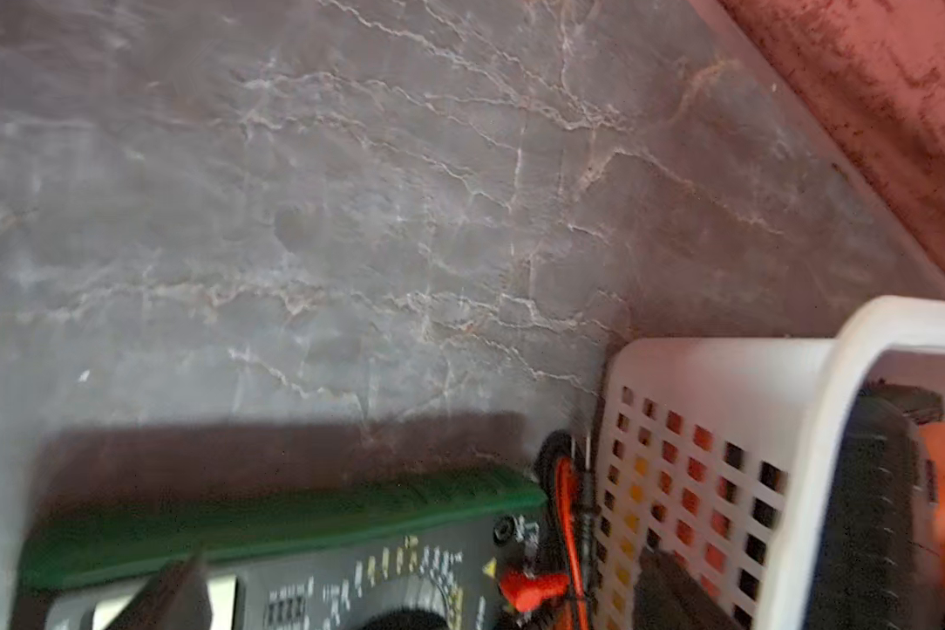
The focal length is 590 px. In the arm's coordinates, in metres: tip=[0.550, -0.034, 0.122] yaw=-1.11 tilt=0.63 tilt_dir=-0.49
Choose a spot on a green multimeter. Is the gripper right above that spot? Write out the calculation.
Green multimeter: pixel (356, 628)
Going straight down, the gripper lands at: (249, 389)
Gap right in the image ≈ 0.024 m
Gap up in the image ≈ -0.069 m
Image right, in the arm's axes = (cos(yaw), sin(yaw)) = (cos(-1.11), sin(-1.11)) = (0.445, -0.896)
Image up, in the arm's axes = (-sin(yaw), cos(yaw)) = (0.896, 0.445)
Move = gap right · image right + gap up · image up = 0.024 · (0.445, -0.896) + (-0.069) · (0.896, 0.445) = (-0.051, -0.052) m
New position = tip + move = (0.550, -0.034) + (-0.051, -0.052) = (0.499, -0.086) m
Distance to move = √((-0.051)² + (-0.052)²) = 0.073 m
Lined up (within 0.02 m)? 0.073 ≥ 0.02, so no
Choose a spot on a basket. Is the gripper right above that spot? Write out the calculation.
Basket: pixel (809, 458)
Going straight down, the gripper lands at: (249, 389)
Gap right in the image ≈ 0.116 m
Gap up in the image ≈ -0.007 m
Image right, in the arm's axes = (cos(yaw), sin(yaw)) = (cos(-1.11), sin(-1.11)) = (0.445, -0.896)
Image up, in the arm's axes = (-sin(yaw), cos(yaw)) = (0.896, 0.445)
Move = gap right · image right + gap up · image up = 0.116 · (0.445, -0.896) + (-0.007) · (0.896, 0.445) = (0.045, -0.107) m
New position = tip + move = (0.550, -0.034) + (0.045, -0.107) = (0.595, -0.141) m
Distance to move = √(0.045² + (-0.107)²) = 0.116 m
Lined up (within 0.02 m)? 0.116 ≥ 0.02, so no
